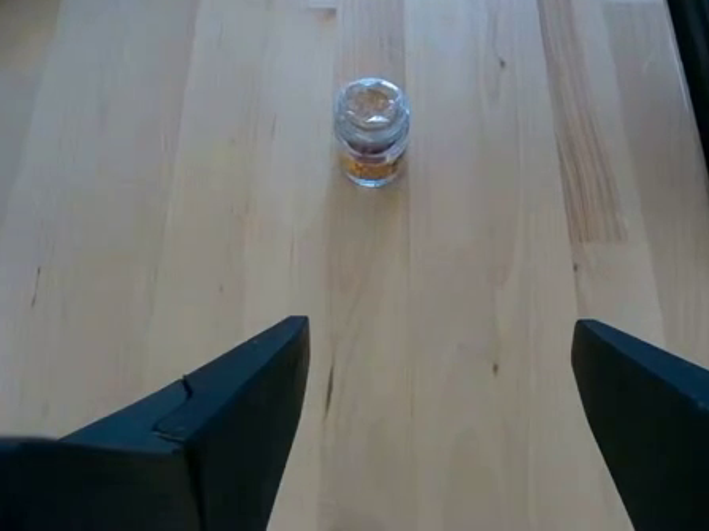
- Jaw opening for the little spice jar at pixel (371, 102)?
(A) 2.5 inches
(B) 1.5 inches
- B
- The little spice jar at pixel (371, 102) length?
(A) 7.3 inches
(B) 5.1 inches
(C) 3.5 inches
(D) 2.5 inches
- D
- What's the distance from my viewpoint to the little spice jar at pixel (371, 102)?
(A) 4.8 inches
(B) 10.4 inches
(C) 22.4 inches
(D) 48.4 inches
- B
